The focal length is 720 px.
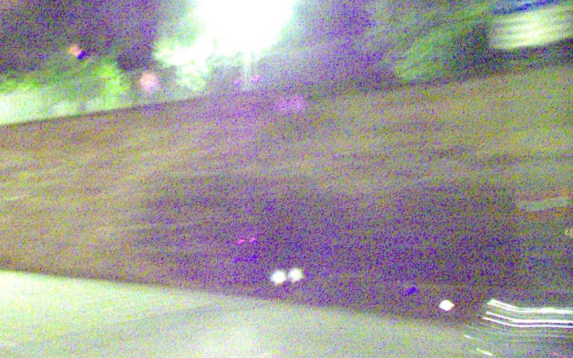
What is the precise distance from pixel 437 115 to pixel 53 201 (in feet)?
20.1

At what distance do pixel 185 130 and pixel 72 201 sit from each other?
2333mm

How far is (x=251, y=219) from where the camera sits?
29.6ft

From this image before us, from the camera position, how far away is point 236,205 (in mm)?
9142

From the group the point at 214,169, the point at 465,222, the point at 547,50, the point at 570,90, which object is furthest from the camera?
the point at 214,169

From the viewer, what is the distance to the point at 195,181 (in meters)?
9.52

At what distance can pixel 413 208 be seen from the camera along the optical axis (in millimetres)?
7842

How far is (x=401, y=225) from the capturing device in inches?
314

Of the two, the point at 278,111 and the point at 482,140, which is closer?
the point at 482,140

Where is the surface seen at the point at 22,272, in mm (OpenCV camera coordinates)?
(-4006, 1387, 10763)

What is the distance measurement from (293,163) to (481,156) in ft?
7.37

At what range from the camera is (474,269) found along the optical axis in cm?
746

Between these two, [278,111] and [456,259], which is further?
[278,111]

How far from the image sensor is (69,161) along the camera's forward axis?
1079cm

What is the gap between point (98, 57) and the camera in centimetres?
1815

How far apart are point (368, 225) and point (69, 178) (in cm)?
496

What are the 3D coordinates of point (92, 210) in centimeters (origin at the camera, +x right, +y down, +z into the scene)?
(-288, 46, 1055)

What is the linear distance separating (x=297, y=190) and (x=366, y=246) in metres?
1.11

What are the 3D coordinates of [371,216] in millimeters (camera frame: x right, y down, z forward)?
(941, 401, 8122)

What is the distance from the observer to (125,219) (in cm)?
1020

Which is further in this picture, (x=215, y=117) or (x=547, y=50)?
(x=215, y=117)

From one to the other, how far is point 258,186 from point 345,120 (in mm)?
1384

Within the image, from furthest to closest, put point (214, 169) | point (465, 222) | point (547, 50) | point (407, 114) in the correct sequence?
point (214, 169) → point (547, 50) → point (407, 114) → point (465, 222)
